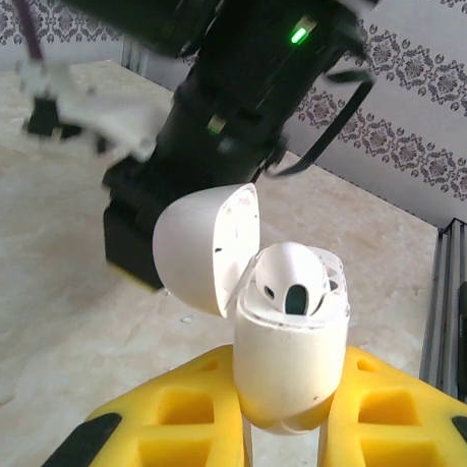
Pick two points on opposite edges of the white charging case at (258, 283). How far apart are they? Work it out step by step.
True size ≈ 4.8 cm
Endpoints: (201, 191), (330, 400)
Apparent size = sqrt((330 - 201)^2 + (400 - 191)^2) = 246 px
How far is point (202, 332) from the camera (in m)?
0.350
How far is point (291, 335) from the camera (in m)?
0.063
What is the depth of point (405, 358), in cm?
41.1
